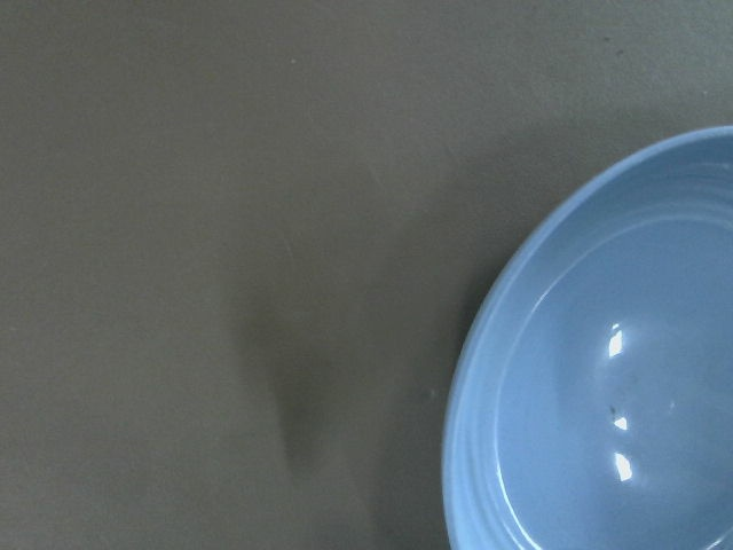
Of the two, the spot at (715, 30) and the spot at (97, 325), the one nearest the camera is the spot at (97, 325).
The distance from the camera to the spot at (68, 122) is 14.6cm.
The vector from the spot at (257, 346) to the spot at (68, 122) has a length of 8.3cm.
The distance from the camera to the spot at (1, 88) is 14.1cm.
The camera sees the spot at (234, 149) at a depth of 15.8cm.
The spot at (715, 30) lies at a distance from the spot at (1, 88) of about 23.3cm.
